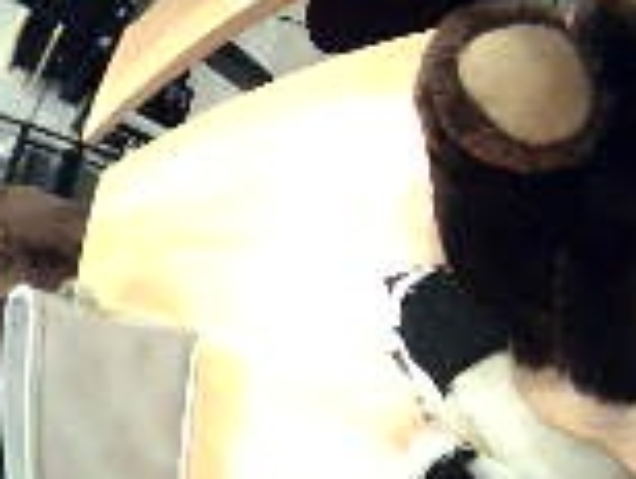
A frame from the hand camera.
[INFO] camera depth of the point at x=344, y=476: 17.6 cm.
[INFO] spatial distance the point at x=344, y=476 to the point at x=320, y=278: 14.5 cm.
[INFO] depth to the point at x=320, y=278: 23.4 cm.
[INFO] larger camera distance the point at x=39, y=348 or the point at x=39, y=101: The point at x=39, y=101.
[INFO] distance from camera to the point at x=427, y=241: 20.0 cm.
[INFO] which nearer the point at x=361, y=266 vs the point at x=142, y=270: The point at x=361, y=266.
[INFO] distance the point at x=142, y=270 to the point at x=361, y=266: 31.5 cm.
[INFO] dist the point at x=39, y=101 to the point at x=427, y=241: 317.9 cm.
